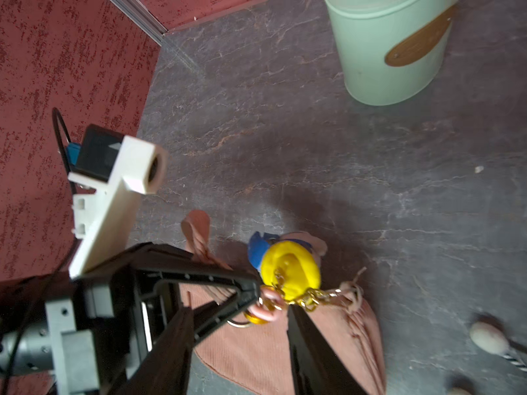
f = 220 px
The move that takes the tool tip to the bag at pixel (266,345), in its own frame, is 3.7 centimeters right, 20.6 centimeters down and 11.3 centimeters forward.
